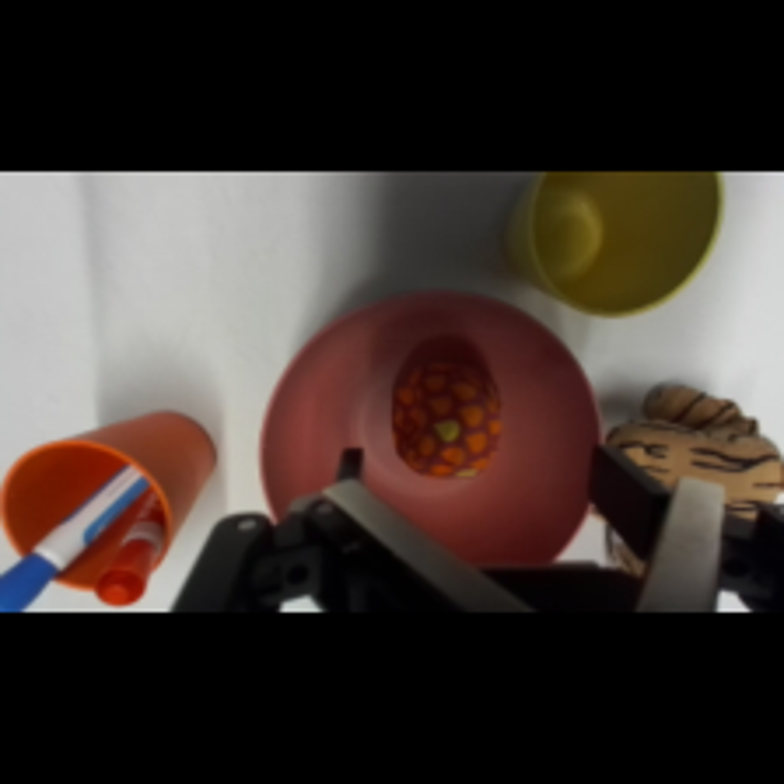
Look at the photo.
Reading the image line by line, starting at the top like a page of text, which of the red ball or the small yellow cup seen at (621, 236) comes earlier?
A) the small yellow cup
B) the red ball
A

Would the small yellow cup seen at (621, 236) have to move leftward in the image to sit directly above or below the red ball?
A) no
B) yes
B

